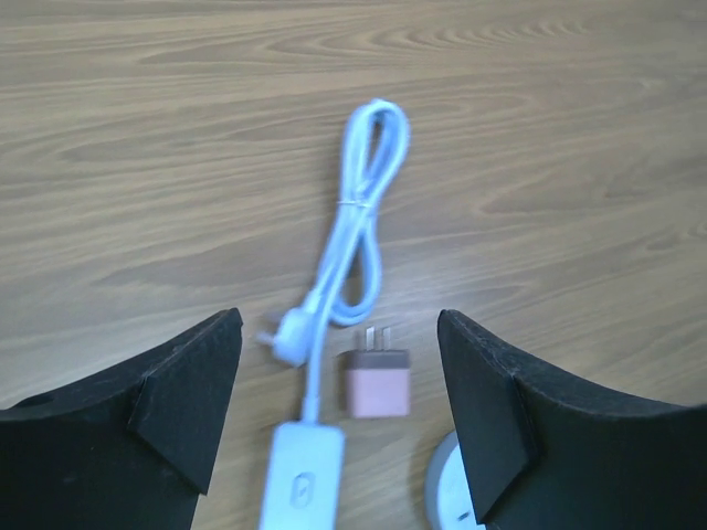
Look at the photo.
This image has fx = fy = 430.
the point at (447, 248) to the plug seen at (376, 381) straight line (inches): 5.1
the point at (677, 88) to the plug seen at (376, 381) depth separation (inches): 6.9
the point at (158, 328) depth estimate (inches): 11.3
